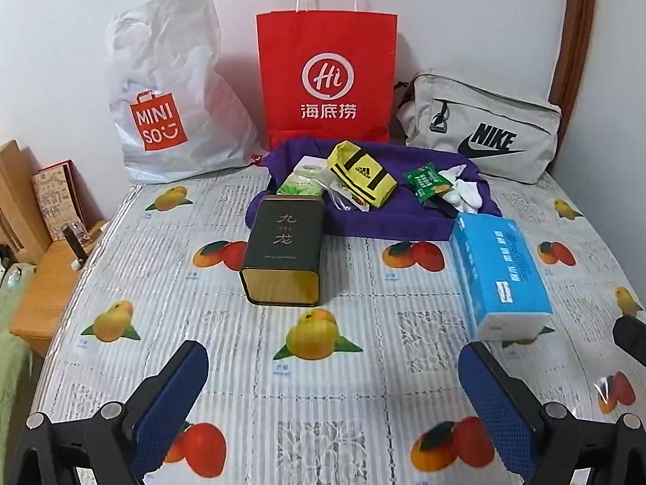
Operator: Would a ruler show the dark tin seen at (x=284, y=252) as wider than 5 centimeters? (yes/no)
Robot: yes
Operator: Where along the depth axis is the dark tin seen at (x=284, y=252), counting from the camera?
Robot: Looks like 0.310 meters.
